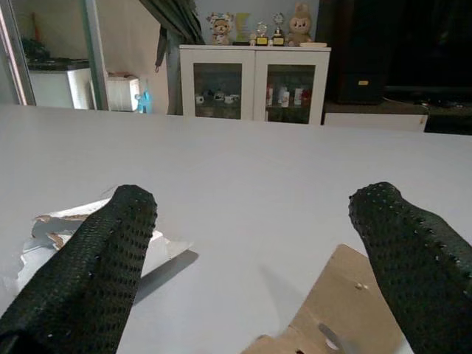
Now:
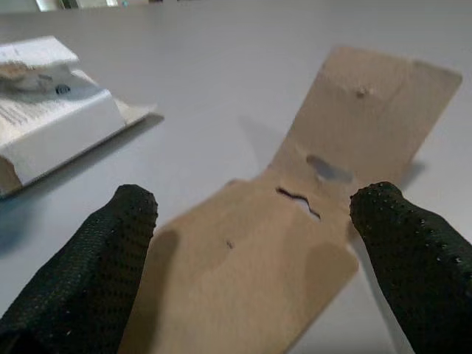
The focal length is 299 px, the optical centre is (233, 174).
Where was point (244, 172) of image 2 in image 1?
[266, 327]
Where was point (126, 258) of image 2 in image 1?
on the gripper
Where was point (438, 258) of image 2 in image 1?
on the gripper
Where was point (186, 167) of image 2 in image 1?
[220, 313]
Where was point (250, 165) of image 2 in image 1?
[270, 320]
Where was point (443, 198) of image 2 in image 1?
out of view
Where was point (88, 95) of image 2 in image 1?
hidden
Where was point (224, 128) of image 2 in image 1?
[249, 278]
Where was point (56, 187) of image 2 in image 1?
hidden
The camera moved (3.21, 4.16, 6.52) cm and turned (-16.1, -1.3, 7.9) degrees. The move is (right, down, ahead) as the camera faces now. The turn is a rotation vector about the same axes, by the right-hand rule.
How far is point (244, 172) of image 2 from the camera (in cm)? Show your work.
Same point in image 1: (266, 327)
Lens distortion: small
Without the rotation = (266, 327) rotated by (16.1, 1.3, -7.9) degrees = (283, 227)
Parallax in y = 227 − 172 = 55 px
Pixels from centre = 227 − 174 = 53 px
Depth = (focal length × move down − pixels from centre × move ahead) ÷ parallax = (299 × 4.16 − 53 × 6.52) ÷ 55 = (1243.84 − 345.56) ÷ 55 = 898.28 ÷ 55 = 16.3 cm
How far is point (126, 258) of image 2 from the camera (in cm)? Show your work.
Same point in image 1: it moves with the camera, so can't triangulate
Depth by eye ≈ 7.4 cm
